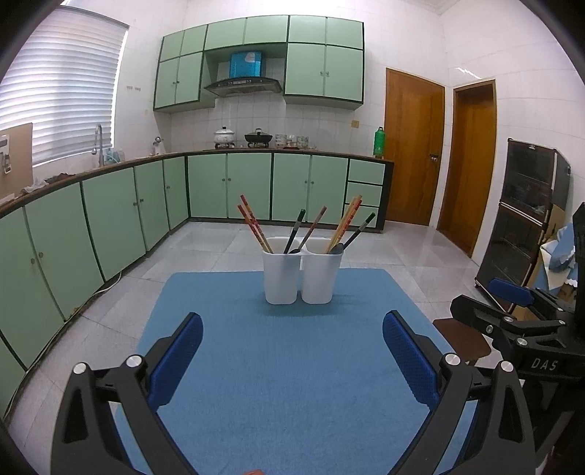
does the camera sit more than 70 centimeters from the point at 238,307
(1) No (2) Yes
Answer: (1) No
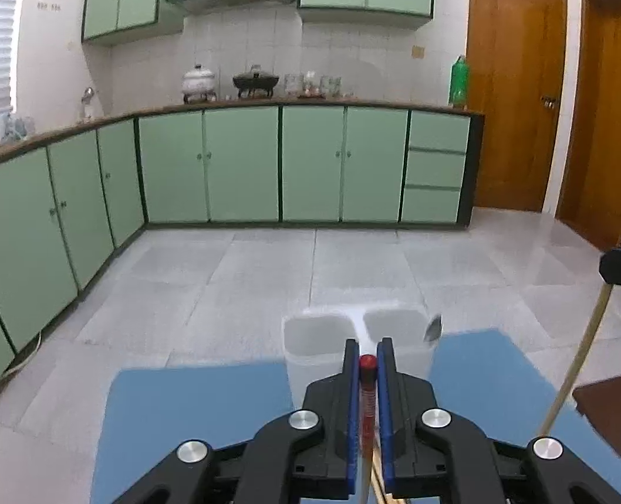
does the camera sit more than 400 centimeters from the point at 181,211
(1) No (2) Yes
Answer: (1) No
